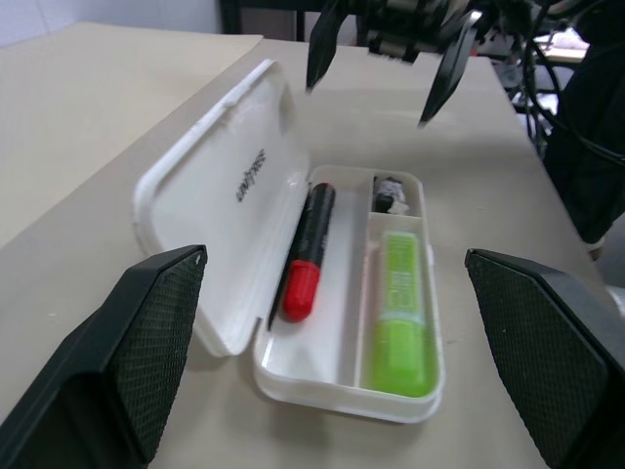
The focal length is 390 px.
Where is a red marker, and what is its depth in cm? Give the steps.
Position in the image: (308, 252)
Opposite edges: (296, 249), (323, 254)
Size in pixels = √((323 - 296)² + (254 - 249)²) = 27 px
Actual size ≈ 1.5 cm
Depth = focal length · actual size / size in pixels = 390 · 1.5 / 27 = 21.7 cm
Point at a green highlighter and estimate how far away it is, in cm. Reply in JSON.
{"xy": [400, 313], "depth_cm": 18.6}
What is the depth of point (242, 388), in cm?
17.2
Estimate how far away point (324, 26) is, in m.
0.239
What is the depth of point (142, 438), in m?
0.065
